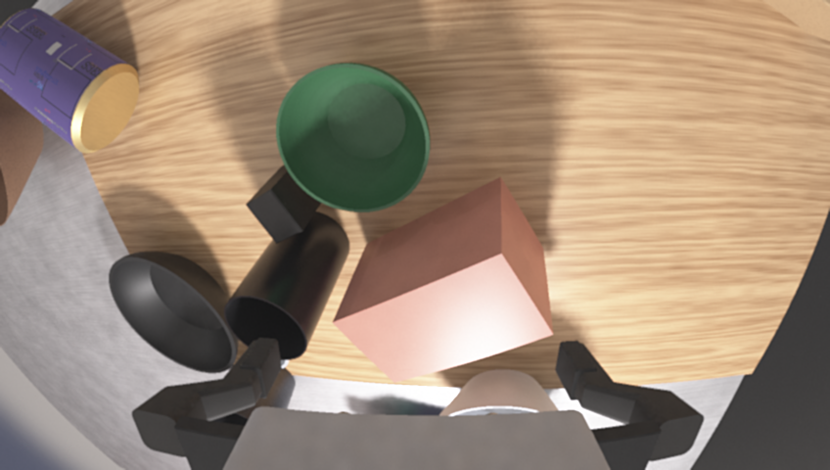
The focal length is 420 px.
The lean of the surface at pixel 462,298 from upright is 90°.
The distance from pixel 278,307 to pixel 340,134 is 5in.
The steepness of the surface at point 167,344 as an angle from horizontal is 66°.
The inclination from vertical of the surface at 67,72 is 40°.
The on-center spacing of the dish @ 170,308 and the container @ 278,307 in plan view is 7in.
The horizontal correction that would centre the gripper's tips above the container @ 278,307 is 4in.
